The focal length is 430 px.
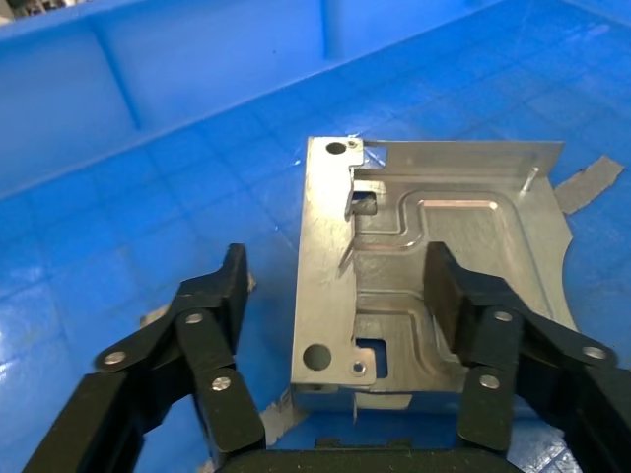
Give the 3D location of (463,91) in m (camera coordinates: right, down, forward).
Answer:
(0.143, -0.141, 0.418)

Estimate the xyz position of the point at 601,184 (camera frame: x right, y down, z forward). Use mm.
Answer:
(218, -39, 329)

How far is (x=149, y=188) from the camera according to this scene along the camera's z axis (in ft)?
1.138

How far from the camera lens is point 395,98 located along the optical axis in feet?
1.359

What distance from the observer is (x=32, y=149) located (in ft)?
1.121

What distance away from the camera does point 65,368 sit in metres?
0.246

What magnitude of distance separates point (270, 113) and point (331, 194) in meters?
0.193

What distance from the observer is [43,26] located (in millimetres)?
294

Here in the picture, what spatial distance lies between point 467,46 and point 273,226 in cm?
32.4

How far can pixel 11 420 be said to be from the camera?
22.8cm

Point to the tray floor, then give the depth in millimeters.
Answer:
(100, 232), 318 millimeters

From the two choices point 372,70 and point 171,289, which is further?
point 372,70

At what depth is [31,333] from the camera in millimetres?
263

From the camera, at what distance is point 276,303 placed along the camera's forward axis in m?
0.271

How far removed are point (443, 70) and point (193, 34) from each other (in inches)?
9.80

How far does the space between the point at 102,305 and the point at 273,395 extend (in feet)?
0.430

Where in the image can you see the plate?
[468, 231]

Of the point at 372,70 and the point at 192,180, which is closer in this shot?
the point at 192,180

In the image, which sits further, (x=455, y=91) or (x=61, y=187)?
(x=455, y=91)
